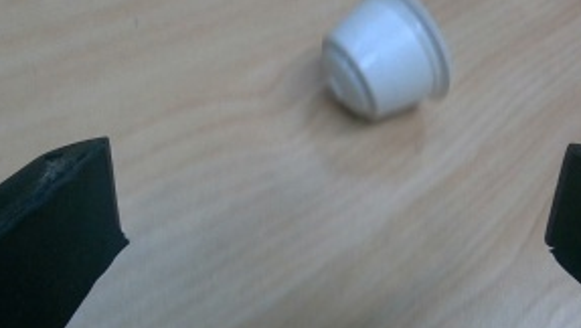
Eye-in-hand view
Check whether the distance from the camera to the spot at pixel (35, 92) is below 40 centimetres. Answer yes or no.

yes

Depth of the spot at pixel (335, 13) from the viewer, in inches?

8.6

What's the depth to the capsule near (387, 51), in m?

0.150

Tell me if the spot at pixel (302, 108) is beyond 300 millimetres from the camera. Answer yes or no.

no

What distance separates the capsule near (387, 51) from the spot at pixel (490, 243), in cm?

7.8

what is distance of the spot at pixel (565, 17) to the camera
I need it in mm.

230

